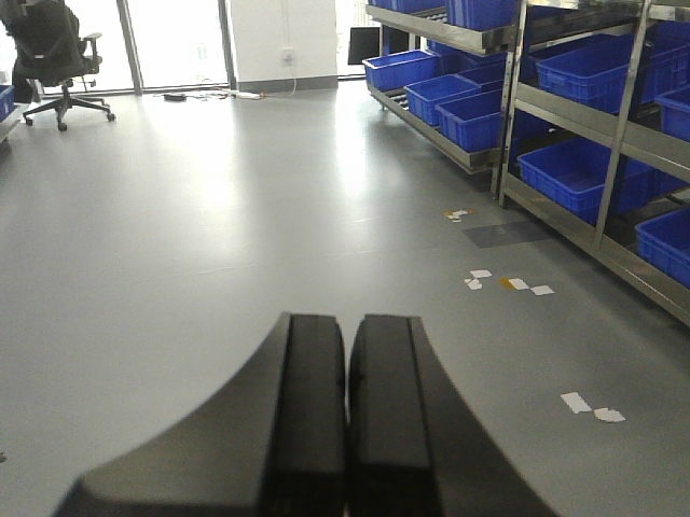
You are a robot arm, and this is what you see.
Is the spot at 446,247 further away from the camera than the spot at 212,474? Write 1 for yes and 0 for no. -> 1
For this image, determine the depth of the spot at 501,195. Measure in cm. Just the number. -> 243
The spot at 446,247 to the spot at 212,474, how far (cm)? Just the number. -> 213
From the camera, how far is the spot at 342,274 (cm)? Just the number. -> 197
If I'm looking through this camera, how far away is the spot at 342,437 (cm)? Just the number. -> 8
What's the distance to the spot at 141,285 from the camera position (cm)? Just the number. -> 192
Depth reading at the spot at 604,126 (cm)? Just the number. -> 176
